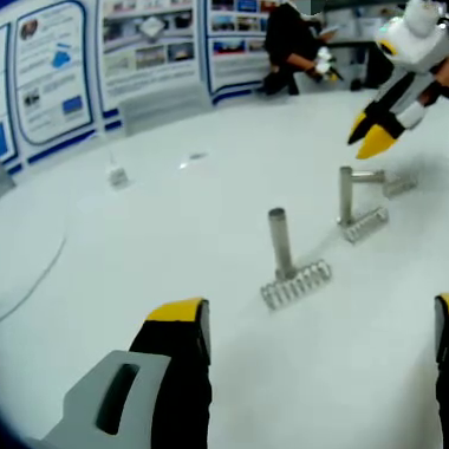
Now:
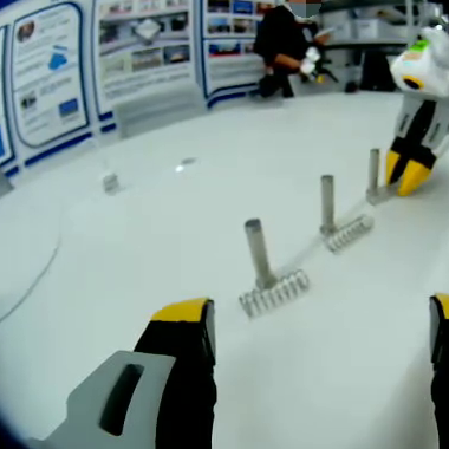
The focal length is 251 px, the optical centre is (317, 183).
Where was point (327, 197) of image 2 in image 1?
[345, 189]
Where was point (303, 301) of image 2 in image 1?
[323, 293]
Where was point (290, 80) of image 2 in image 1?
[295, 78]
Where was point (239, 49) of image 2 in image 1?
[243, 46]
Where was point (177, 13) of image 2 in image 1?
[182, 11]
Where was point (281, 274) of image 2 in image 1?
[303, 264]
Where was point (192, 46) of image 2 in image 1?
[196, 44]
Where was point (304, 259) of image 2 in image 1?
[323, 250]
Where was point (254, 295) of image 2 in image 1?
[275, 286]
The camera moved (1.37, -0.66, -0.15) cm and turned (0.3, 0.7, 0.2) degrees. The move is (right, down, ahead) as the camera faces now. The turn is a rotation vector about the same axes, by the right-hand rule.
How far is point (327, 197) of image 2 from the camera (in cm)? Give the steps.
Match in image 1: (345, 189)
Lens distortion: small
With the camera's turn undone = (345, 189) rotated by (-0.3, -0.7, -0.2) degrees = (342, 190)
Parallax in x = 342 - 327 = 15 px
Pixels from centre = 342 - 317 = 25 px
Depth = (focal length × move right - pixels from centre × move ahead) / parallax = (251 × 1.37 - 25 × (-0.15)) / 15 = (343.87 - (-3.75)) / 15 = 347.62 / 15 = 23.2 cm
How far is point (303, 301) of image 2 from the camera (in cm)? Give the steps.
Match in image 1: (323, 293)
Lens distortion: too large to triangulate
Estimated depth ≈ 16.7 cm
